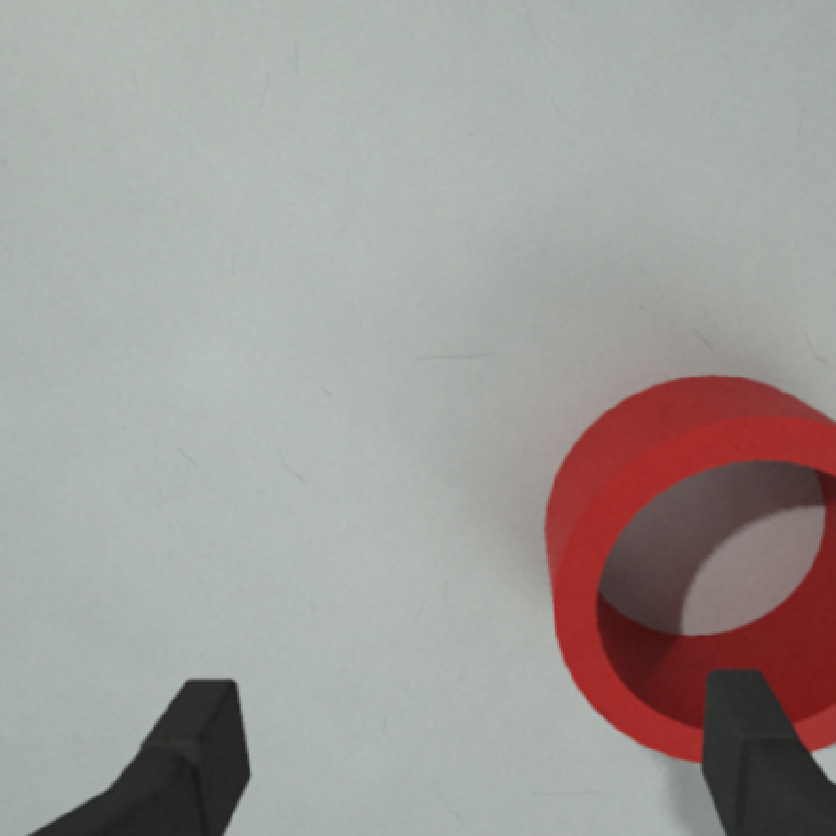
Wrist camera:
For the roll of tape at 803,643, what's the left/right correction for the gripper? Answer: 9.3 centimeters right.
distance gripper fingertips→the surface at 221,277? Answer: 15.5 centimeters.
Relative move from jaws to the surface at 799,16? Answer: 7.9 centimeters right; 12.1 centimeters up; 12.1 centimeters forward.
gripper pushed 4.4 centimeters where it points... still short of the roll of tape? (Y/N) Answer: Y.
